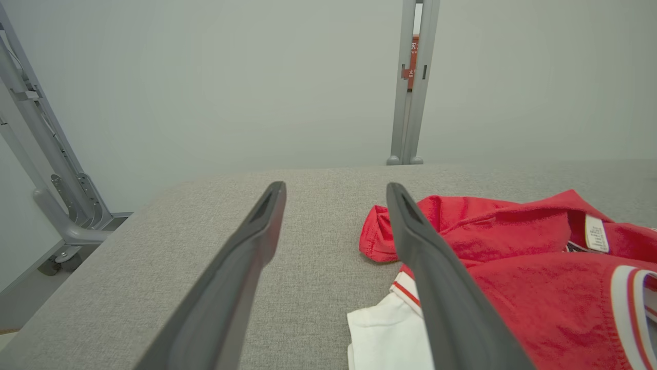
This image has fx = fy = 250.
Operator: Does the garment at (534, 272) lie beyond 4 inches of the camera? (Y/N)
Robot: Y.
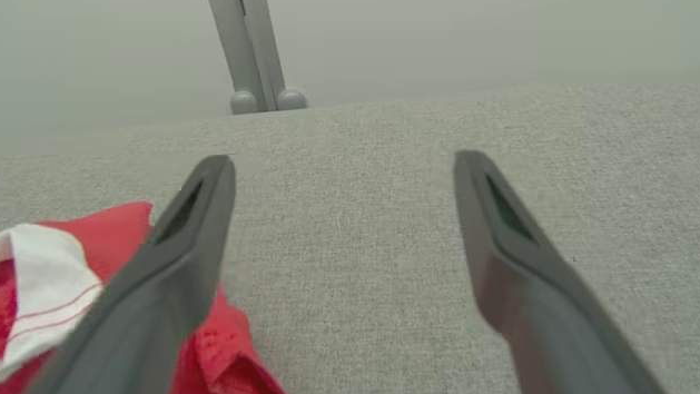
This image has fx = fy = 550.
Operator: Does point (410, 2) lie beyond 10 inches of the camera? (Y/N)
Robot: Y.
